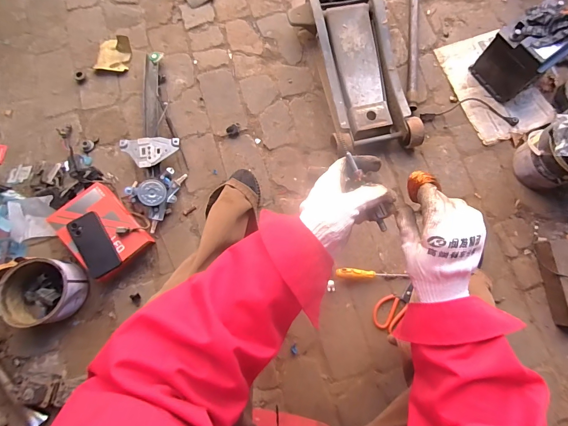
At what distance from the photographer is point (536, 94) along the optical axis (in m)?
0.942

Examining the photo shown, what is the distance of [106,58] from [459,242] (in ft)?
3.658

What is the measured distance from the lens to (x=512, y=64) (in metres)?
0.842

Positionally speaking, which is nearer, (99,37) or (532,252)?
(532,252)

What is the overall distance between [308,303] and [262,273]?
6.7 cm

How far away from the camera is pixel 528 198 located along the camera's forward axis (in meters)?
0.892

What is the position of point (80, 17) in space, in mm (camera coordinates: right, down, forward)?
(-648, -630, 1028)

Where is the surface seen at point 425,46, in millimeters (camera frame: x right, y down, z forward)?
(473, -554, 989)

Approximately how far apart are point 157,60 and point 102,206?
48.4 centimetres

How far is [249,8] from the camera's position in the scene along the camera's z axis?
3.409 ft

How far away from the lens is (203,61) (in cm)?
100.4

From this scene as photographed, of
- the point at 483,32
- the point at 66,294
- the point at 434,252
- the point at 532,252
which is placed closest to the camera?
the point at 434,252

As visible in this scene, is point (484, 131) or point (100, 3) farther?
point (100, 3)

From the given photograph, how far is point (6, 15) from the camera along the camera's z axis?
3.415 feet

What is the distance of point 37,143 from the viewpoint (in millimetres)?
928

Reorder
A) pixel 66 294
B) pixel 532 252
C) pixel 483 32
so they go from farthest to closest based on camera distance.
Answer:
1. pixel 483 32
2. pixel 532 252
3. pixel 66 294

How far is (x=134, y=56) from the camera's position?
1.002 m

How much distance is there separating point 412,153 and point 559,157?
0.363 metres

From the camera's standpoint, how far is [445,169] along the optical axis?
916 millimetres

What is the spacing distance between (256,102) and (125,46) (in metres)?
0.454

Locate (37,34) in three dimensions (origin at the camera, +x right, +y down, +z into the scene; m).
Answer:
(-0.774, -0.567, 1.025)

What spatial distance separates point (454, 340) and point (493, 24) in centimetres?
114.5
